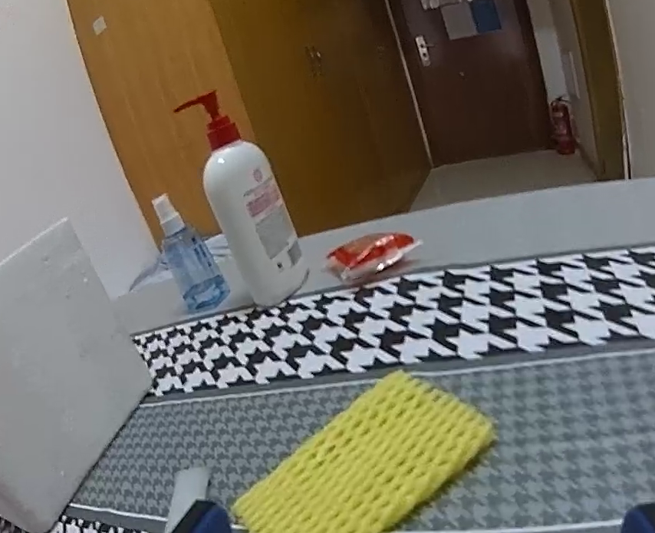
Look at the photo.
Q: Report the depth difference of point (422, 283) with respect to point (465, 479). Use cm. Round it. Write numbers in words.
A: Eighteen centimetres
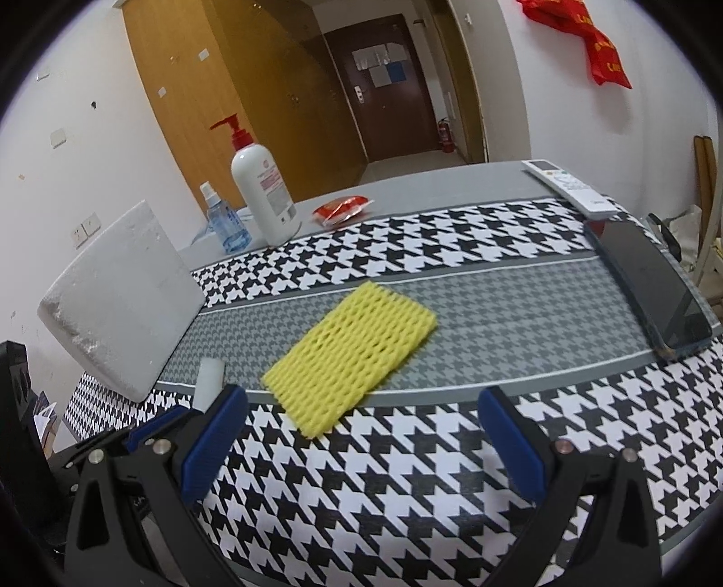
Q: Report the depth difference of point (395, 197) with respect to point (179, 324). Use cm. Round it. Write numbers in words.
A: Nine centimetres
